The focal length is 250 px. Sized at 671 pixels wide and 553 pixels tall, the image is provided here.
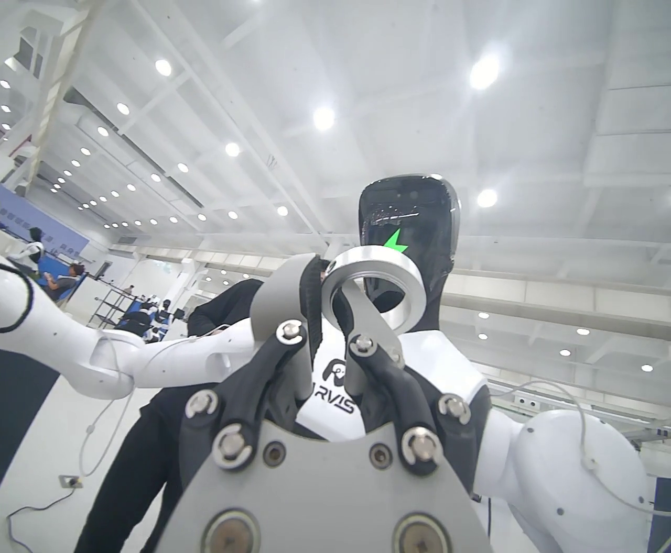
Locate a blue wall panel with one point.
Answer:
[38,221]

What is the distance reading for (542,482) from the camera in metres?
0.209

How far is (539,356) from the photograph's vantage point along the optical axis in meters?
5.600

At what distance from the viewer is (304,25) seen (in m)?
2.709

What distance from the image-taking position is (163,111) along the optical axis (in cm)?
426.5

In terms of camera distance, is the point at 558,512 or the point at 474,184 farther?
the point at 474,184

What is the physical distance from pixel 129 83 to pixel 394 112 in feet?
14.439

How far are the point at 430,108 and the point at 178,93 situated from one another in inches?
153.33

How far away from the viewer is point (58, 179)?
655.4 cm

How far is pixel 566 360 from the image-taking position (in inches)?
209.96

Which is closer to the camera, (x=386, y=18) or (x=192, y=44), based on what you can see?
(x=386, y=18)

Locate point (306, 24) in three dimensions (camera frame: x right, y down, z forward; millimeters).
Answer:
(-230, -2923, 2691)

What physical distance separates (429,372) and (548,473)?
13.7cm

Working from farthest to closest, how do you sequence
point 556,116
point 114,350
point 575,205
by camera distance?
point 575,205
point 556,116
point 114,350

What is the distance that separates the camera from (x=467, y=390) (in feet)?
0.888

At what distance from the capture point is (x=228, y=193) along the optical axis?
5.690 metres

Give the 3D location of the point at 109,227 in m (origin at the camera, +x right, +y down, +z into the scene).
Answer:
(-6.720, -1.621, 7.408)

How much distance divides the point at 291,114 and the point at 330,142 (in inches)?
27.80
